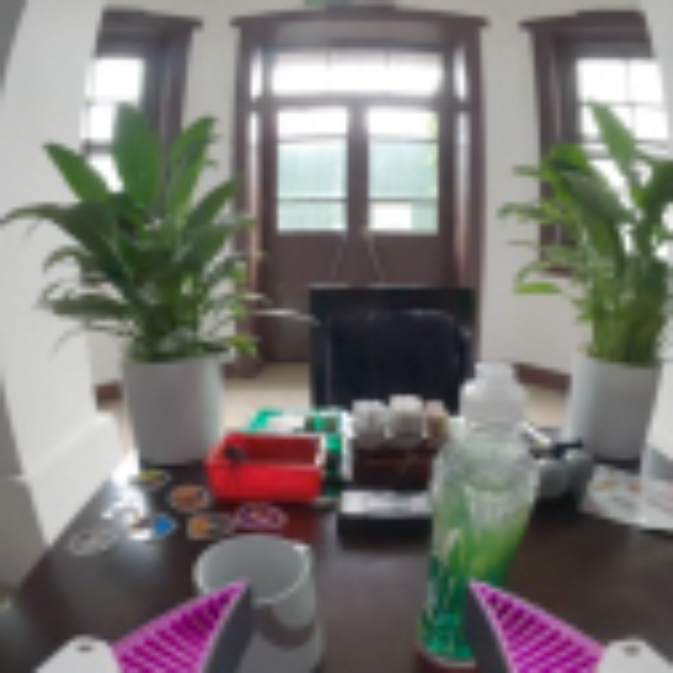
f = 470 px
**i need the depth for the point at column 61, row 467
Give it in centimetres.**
119.4

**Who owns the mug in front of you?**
I can't tell from the photo

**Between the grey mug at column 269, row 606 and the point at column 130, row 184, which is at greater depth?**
point at column 130, row 184

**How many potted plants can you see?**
Two potted plants

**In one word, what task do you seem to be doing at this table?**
Tidying

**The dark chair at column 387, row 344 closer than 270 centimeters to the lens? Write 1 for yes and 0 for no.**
1

